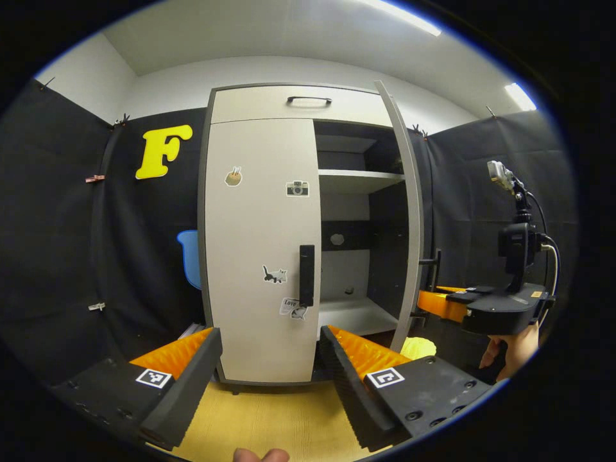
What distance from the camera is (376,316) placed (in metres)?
0.589

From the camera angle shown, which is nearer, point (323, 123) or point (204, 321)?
point (323, 123)

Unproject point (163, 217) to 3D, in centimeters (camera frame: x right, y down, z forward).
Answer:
(-62.8, -7.1, 74.1)

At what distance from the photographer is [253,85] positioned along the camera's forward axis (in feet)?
1.393

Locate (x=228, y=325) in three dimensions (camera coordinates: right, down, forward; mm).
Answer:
(-180, 255, 412)

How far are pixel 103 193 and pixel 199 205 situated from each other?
793mm

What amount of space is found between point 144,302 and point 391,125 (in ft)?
4.203

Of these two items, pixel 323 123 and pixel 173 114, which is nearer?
pixel 323 123

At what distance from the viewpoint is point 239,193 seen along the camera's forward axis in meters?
0.413

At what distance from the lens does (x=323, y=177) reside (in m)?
0.485

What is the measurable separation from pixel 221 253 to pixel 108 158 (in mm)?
974

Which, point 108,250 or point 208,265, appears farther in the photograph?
point 108,250

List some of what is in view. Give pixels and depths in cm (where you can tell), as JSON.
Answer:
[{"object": "black upright handle", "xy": [307, 274], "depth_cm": 39.7}, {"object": "floor", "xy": [271, 417]}]

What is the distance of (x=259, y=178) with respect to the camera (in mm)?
420

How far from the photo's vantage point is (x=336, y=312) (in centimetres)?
63.6

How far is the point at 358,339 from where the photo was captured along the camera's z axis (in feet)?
0.395

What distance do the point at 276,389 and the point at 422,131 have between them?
1584 mm

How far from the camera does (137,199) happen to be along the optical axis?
2.306 ft
